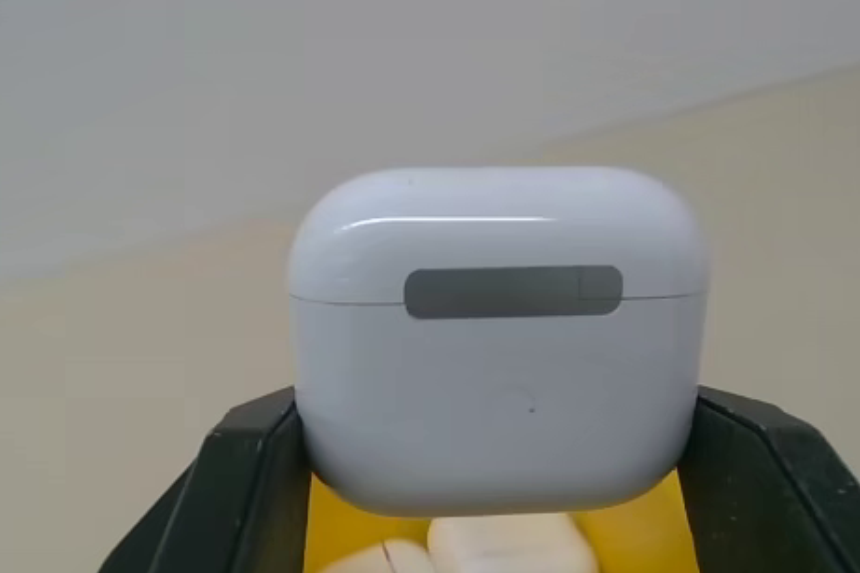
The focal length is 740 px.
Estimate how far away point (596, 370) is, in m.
0.082
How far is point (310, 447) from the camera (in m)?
0.090
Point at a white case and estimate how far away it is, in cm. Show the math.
Location: (500, 342)
Endpoints: (293, 341), (700, 341)
Size in the image = 700 - 293 = 407 px
Physical size ≈ 4.7 cm
Depth = focal length × physical size / size in the image = 740 × 4.7 / 407 = 8.5 cm
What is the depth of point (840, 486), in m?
0.068
